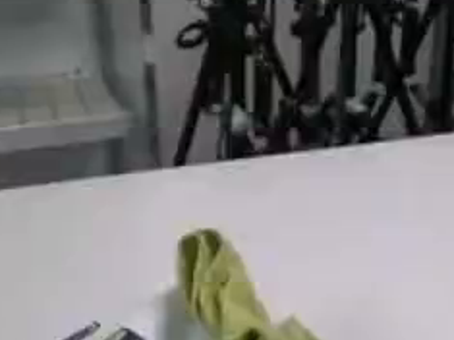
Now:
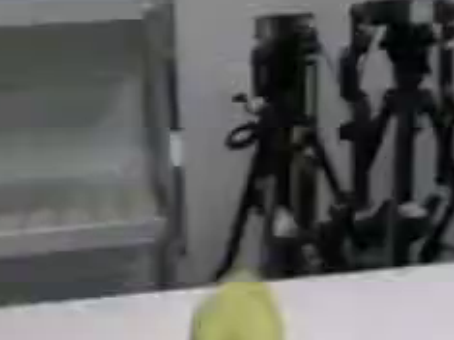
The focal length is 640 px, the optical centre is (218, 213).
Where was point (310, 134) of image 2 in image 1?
[265, 30]
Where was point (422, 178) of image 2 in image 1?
[361, 75]
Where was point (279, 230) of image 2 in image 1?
[234, 125]
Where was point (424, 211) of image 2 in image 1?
[363, 107]
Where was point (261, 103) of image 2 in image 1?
[208, 1]
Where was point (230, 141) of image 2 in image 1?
[181, 40]
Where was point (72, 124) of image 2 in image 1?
[20, 22]
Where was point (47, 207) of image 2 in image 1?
[7, 106]
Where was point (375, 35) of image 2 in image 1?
out of view
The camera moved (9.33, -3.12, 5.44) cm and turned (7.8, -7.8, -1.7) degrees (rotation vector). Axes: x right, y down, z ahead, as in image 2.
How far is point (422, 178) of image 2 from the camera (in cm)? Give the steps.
In image 1: (361, 75)
Lens distortion: small
Without the rotation = (361, 75) rotated by (-7.8, 7.8, 1.7) degrees = (455, 166)
Disparity in x = 455 − 422 = 33 px
Pixels from centre = 455 − 218 = 237 px
Depth = (focal length × move right − pixels from centre × move ahead) ÷ disparity = (640 × 9.33 − 237 × 5.44) ÷ 33 = (5971.2 − 1289.28) ÷ 33 = 4681.92 ÷ 33 = 141.9 cm
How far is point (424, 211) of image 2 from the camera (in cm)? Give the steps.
In image 1: (363, 107)
Lens distortion: small
Without the rotation = (363, 107) rotated by (-7.8, 7.8, 1.7) degrees = (458, 198)
Disparity in x = 458 − 424 = 34 px
Pixels from centre = 458 − 218 = 240 px
Depth = (focal length × move right − pixels from centre × move ahead) ÷ disparity = (640 × 9.33 − 240 × 5.44) ÷ 34 = (5971.2 − 1305.6) ÷ 34 = 4665.6 ÷ 34 = 137.2 cm
